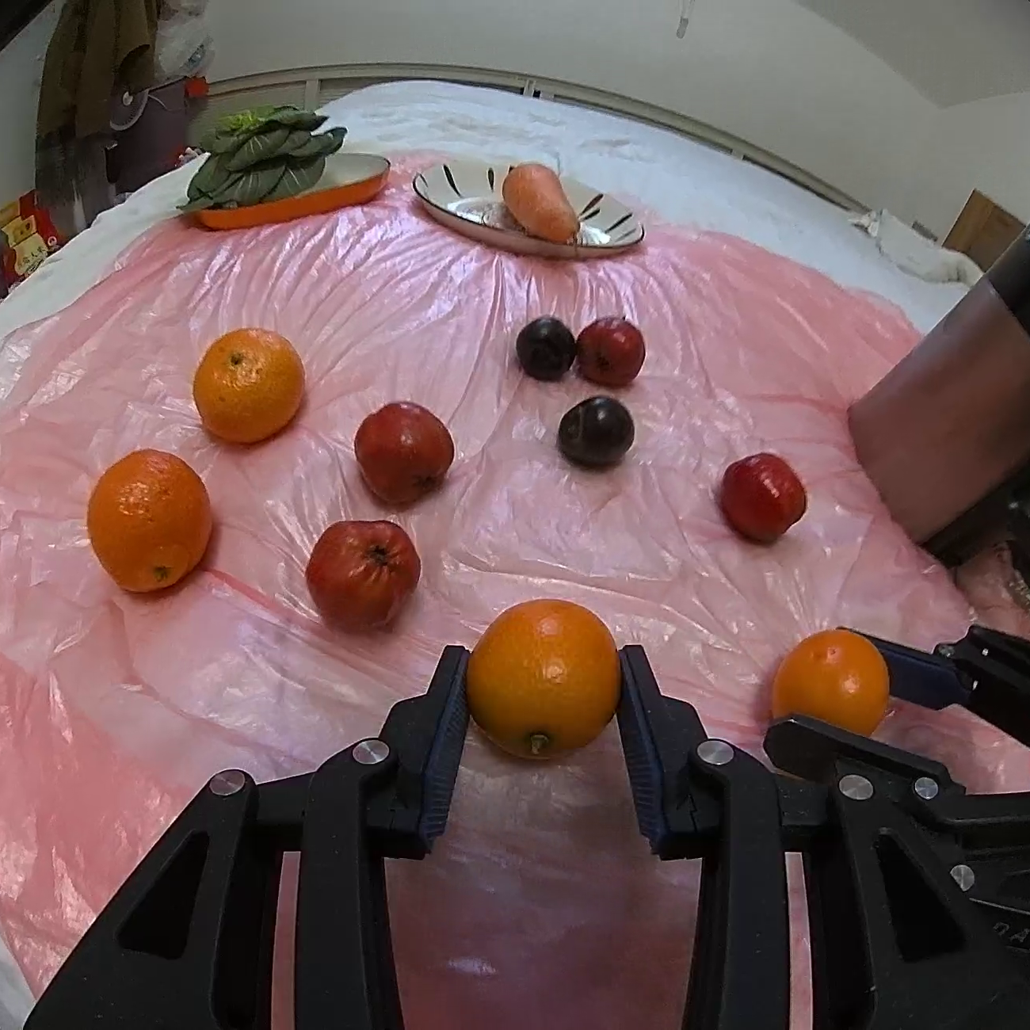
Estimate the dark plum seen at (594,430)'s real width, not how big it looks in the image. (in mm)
29 mm wide.

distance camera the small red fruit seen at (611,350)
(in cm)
Its depth is about 20.5 cm.

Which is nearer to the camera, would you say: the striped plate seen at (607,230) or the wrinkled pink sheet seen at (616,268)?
That's the wrinkled pink sheet.

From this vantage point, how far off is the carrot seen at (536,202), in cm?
Close to 27.4 cm.

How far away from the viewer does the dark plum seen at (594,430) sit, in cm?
17.7 cm from the camera.

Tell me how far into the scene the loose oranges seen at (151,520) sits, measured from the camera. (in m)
Roughly 0.107 m from the viewpoint.

